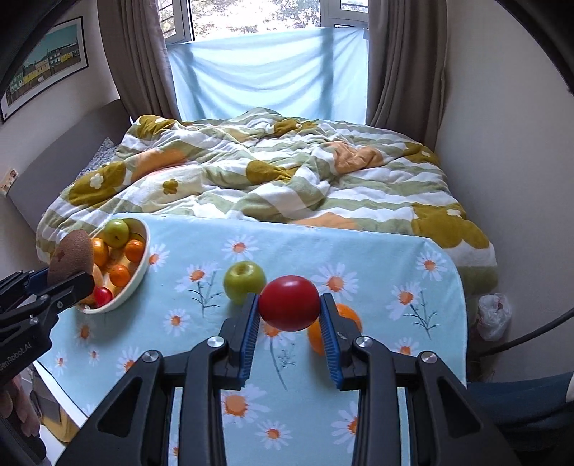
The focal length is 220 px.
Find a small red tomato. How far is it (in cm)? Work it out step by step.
Pixel: (290, 303)
Endpoints: (258, 303), (320, 303)
Span in the image = 320 − 258 = 62 px
Actual span ≈ 3.1 cm
Depth = focal length × actual span ÷ span in the image = 220 × 3.1 ÷ 62 = 11.0 cm
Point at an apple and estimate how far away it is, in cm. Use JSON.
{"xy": [244, 277], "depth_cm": 23.7}
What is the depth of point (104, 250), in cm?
29.3
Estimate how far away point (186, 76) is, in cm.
109.4
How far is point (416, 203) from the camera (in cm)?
57.0
